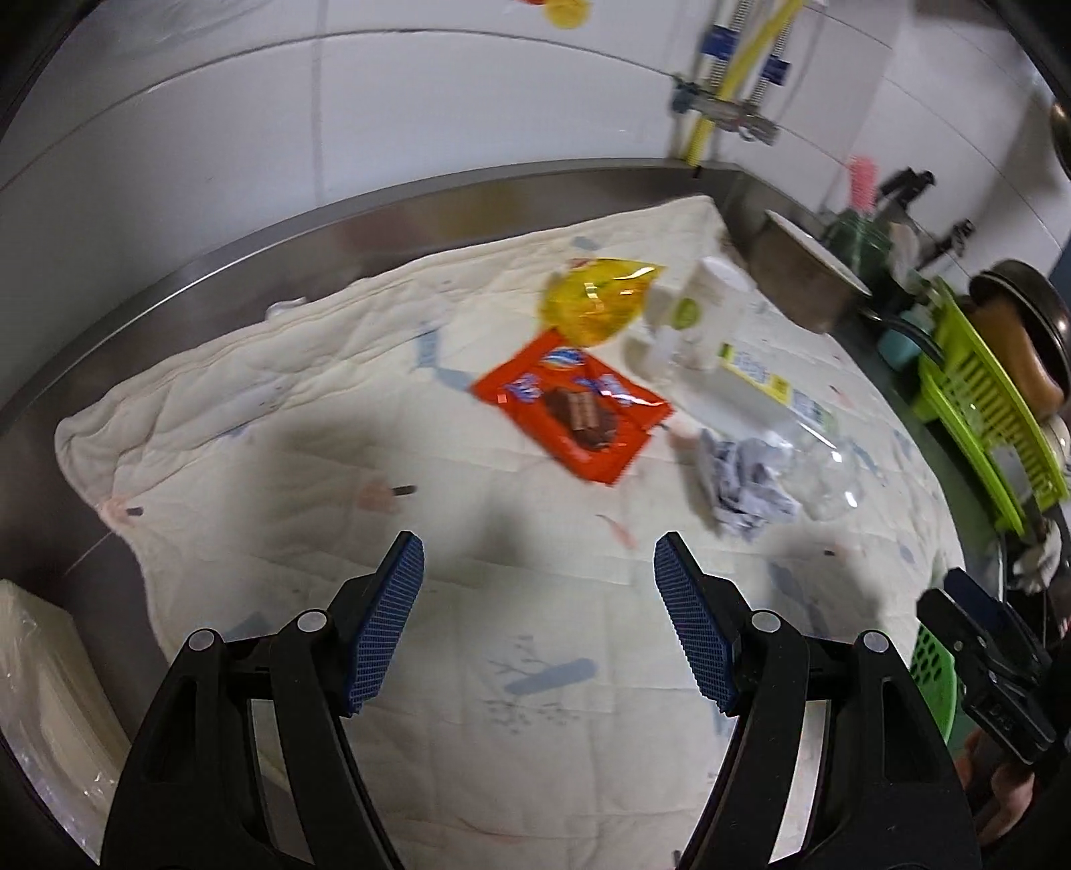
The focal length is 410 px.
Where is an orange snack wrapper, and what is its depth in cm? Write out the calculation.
Location: (589, 415)
Opposite edges: (515, 354), (638, 451)
Apparent size = sqrt((638 - 515)^2 + (451 - 354)^2) = 157 px
Real size ≈ 10.6 cm
Distance = focal length * real size / apparent size = 410 * 10.6 / 157 = 27.7 cm
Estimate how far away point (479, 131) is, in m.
0.231
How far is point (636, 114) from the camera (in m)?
0.314
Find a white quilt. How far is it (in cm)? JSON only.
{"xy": [541, 726], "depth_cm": 16.8}
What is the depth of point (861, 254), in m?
0.487
